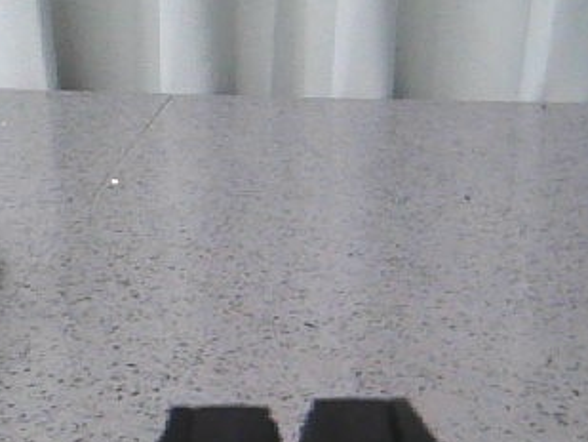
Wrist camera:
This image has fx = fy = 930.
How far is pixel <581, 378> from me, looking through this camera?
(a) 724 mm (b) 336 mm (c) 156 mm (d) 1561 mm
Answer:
(b) 336 mm
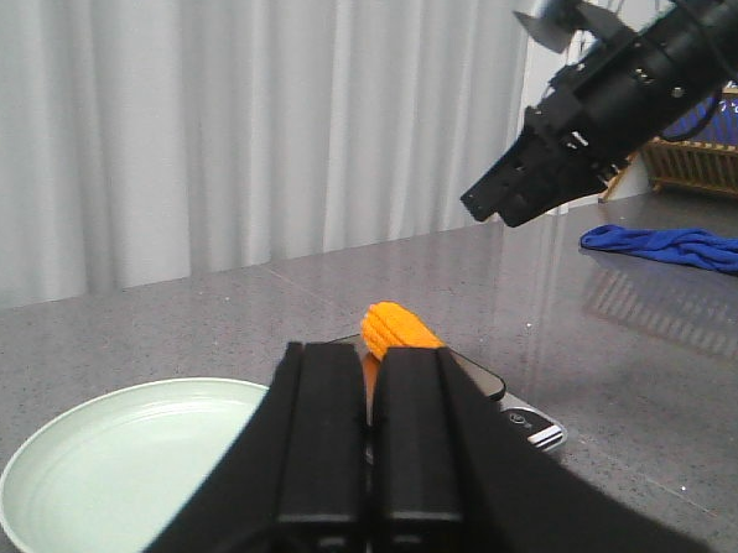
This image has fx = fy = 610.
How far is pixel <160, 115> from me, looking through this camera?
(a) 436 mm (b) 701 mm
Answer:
(b) 701 mm
